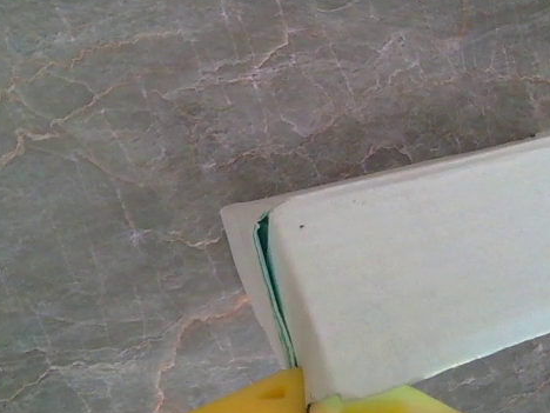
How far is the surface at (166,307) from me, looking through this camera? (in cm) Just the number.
19

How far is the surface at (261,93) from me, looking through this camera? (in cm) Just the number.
19

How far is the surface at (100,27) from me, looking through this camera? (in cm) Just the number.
17

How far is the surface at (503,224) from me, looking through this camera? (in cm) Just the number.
8

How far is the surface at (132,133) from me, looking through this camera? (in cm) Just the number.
18

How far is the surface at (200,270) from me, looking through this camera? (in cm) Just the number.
19

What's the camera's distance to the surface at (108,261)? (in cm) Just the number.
18

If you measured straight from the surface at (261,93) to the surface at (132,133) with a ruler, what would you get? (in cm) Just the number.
5

